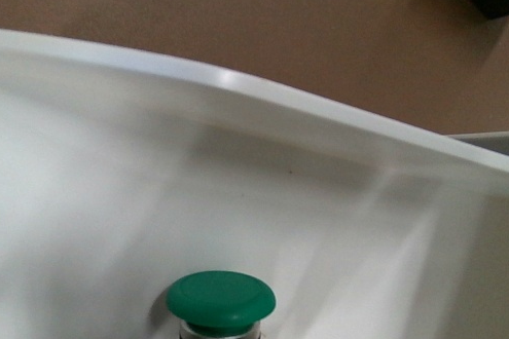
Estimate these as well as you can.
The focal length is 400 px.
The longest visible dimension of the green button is 37 mm.
